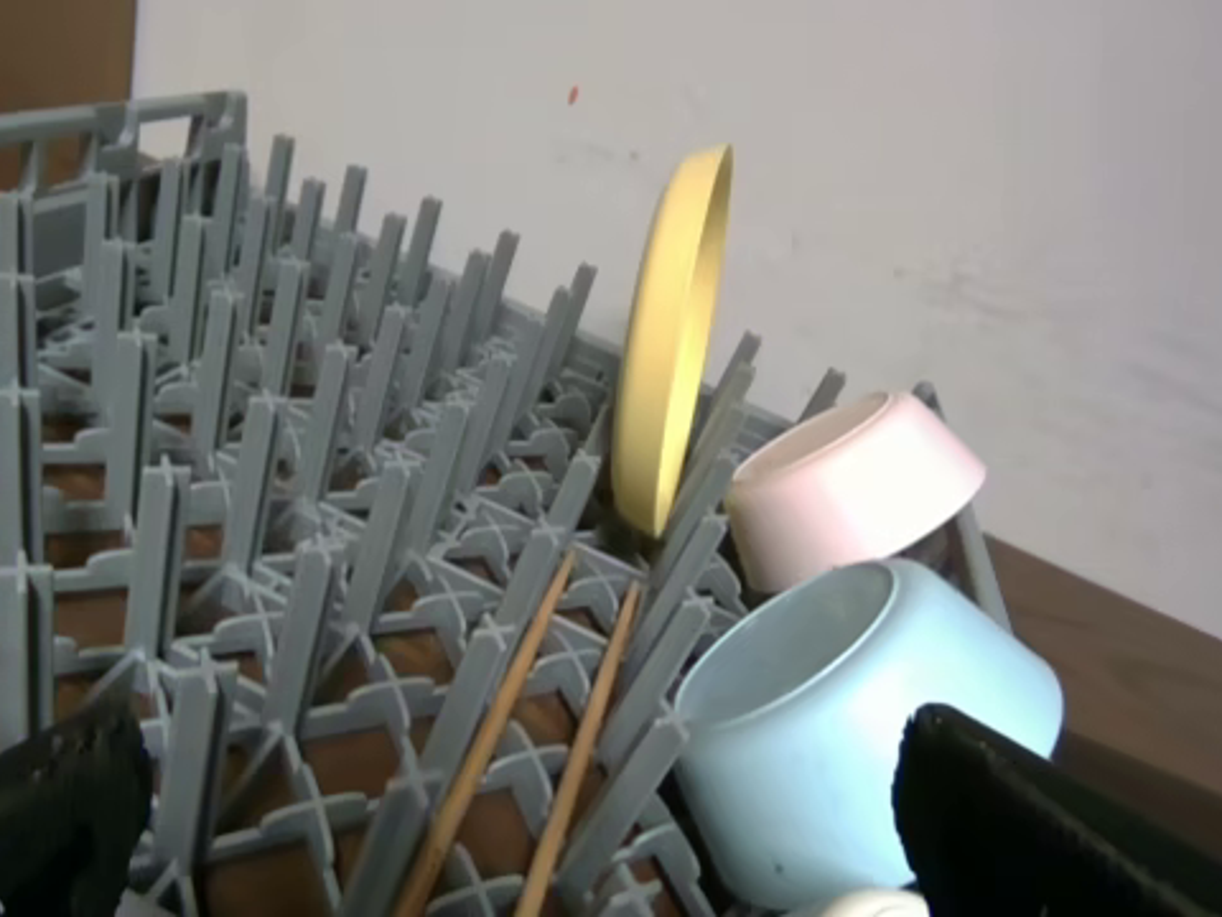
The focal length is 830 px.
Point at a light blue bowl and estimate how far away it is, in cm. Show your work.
Location: (871, 645)
Edge pixels: (712, 855), (977, 610)
Apparent span = sqrt((977 - 712)**2 + (855 - 610)**2) = 361 px
Actual span ~ 10.6 cm
Depth = focal length * actual span / apparent span = 830 * 10.6 / 361 = 24.4 cm
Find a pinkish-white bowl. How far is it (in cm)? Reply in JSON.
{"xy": [854, 485], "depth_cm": 34.0}
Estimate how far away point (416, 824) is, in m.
0.18
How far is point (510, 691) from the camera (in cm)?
30.4
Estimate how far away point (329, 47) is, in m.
0.60
